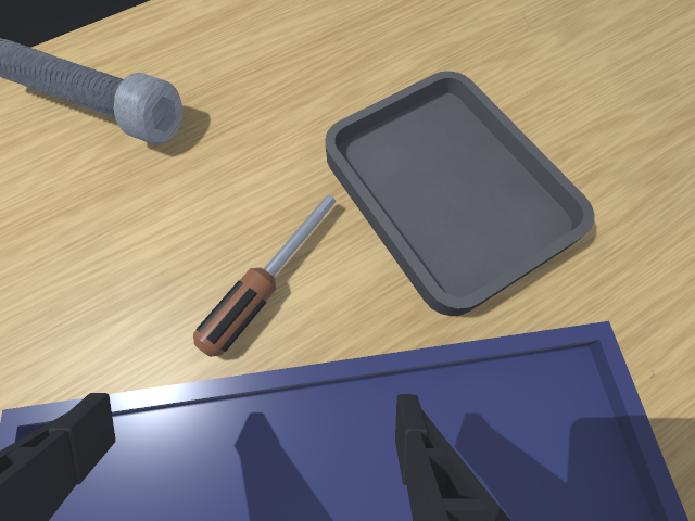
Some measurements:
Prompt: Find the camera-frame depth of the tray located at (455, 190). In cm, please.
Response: roughly 18.7 cm

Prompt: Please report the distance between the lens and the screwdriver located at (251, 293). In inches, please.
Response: roughly 6.2 in

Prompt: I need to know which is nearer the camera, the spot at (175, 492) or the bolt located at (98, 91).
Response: the spot at (175, 492)

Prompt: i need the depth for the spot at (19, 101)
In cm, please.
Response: roughly 21.6 cm

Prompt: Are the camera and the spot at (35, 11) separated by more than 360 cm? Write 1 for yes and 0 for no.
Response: 0

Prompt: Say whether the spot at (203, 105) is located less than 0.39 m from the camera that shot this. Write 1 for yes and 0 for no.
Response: 1

